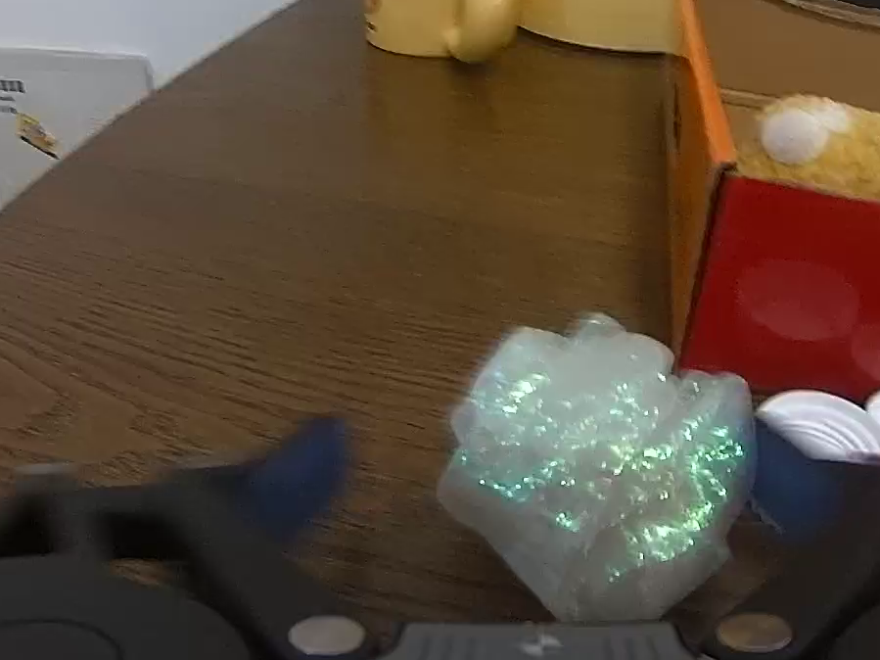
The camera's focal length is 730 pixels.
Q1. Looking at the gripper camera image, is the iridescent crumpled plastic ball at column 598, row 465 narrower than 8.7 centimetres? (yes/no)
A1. yes

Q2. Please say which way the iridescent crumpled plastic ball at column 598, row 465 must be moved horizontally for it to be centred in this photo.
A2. left

